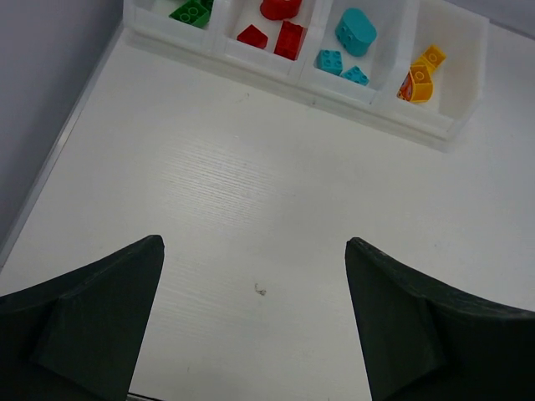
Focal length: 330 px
Operator: Estimate the real-world distance between the green brick at <192, 12> and the small red square plastic brick at <252, 37>.
Robot: Approx. 9.2 cm
Operator: How wide is the blue brick at <355, 31> where the fingers would close on it?
Robot: Approx. 5.7 cm
Operator: What's the camera's distance to the small red square plastic brick at <252, 37>?
Robot: Approx. 45.0 cm
